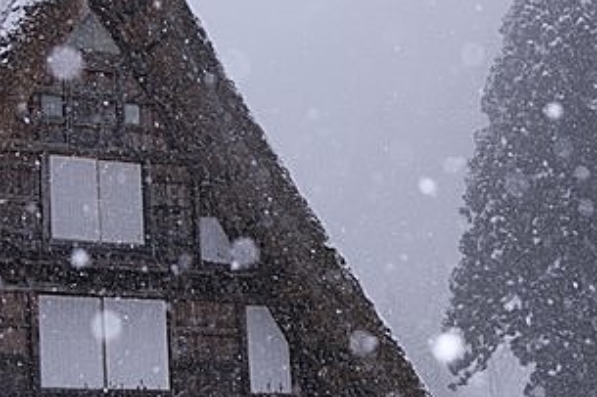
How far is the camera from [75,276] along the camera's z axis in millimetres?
11771

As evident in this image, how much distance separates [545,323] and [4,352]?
13.7 m

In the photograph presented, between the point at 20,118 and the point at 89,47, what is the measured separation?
107 centimetres

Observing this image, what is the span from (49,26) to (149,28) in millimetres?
1214

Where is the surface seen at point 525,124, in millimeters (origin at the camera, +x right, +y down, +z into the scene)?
(4048, -1326, 24499)

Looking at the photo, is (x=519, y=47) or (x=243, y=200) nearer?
(x=243, y=200)

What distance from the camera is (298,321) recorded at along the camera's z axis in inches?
492

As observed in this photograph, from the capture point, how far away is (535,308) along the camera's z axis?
2351 cm

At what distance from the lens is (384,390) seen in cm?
1215

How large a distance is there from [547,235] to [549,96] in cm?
259

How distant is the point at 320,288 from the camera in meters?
12.1

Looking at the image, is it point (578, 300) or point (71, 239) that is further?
point (578, 300)

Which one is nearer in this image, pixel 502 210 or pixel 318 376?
pixel 318 376

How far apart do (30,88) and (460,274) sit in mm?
14543

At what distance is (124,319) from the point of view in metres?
11.9

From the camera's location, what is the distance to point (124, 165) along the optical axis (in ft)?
40.4

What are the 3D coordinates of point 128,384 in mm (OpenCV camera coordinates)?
(-1445, 1579, 11705)

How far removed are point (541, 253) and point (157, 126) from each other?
40.2ft

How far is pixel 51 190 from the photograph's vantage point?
1188cm

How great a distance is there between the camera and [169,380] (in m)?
11.9

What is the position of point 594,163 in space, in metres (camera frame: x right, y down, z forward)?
(5.06, -0.60, 23.48)
